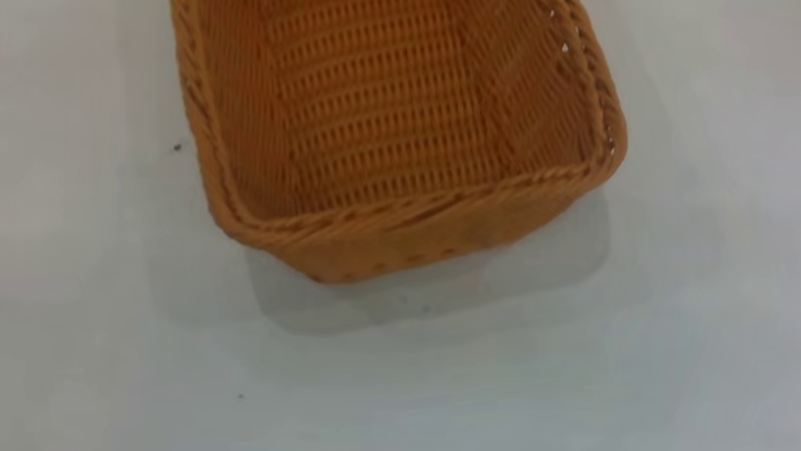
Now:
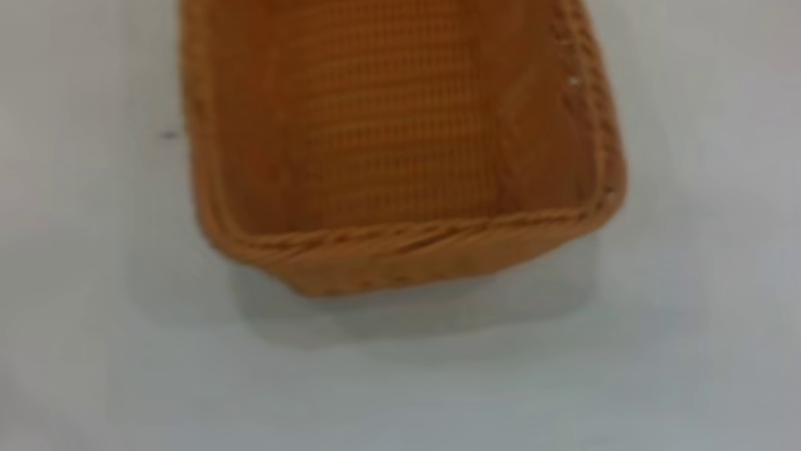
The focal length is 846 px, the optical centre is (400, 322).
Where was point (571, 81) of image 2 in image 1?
[562, 49]
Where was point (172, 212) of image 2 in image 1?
[185, 220]
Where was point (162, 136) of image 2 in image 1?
[170, 149]
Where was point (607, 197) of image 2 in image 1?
[609, 152]
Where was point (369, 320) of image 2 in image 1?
[387, 304]
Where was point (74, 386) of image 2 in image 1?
[106, 394]
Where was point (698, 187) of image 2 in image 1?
[698, 144]
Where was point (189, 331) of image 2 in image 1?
[212, 332]
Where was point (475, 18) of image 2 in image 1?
[461, 5]
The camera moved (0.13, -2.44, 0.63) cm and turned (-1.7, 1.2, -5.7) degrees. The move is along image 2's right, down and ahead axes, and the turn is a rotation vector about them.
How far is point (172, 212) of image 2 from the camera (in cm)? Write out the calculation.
Match in image 1: (185, 220)
Lens distortion: small
With the camera's turn undone = (185, 220) rotated by (1.7, -1.2, 5.7) degrees = (178, 172)
Parallax in y = 172 - 212 = -40 px
Pixels from centre = 172 - 322 = -150 px
Depth = (focal length * move down - pixels from centre * move ahead) / parallax = (846 * (-2.44) - (-150) * 0.63) / (-40) = (-2064.24 - (-94.5)) / (-40) = -1969.74 / (-40) = 49.2 cm
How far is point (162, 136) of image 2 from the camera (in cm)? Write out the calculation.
Match in image 1: (170, 149)
Lens distortion: small
With the camera's turn undone = (170, 149) rotated by (1.7, -1.2, 5.7) degrees = (169, 98)
Parallax in y = 98 - 136 = -38 px
Pixels from centre = 98 - 322 = -224 px
Depth = (focal length * move down - pixels from centre * move ahead) / parallax = (846 * (-2.44) - (-224) * 0.63) / (-38) = (-2064.24 - (-141.12)) / (-38) = -1923.12 / (-38) = 50.6 cm
